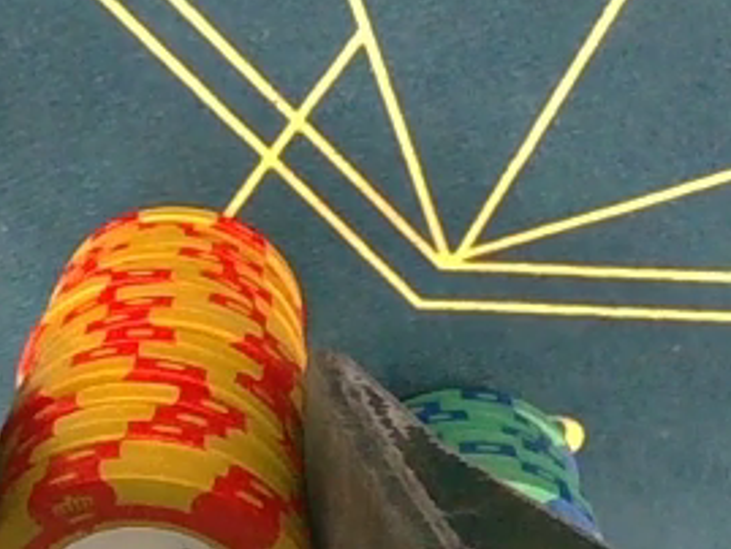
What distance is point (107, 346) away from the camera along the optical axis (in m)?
0.144

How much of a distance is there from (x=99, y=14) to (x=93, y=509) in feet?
0.248

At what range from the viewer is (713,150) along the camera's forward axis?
183mm

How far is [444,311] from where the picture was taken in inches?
7.64

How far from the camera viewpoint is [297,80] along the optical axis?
172 mm

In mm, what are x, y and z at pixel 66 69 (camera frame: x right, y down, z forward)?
(-44, -30, 169)

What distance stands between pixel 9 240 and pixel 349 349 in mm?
58

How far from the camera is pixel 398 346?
19.7 cm

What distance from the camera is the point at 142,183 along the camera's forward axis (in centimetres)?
17.9

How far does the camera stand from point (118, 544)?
0.124 m

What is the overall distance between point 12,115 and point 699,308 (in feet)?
0.365

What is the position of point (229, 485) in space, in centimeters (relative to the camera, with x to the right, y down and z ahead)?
(-1.5, 2.3, 12.7)

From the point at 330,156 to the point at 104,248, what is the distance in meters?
0.036

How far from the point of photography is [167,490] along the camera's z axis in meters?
0.124

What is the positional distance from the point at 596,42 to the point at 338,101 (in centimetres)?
3.7

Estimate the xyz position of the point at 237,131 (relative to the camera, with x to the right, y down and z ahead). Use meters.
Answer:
(-0.020, -0.021, 0.176)

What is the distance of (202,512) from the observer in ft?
0.407
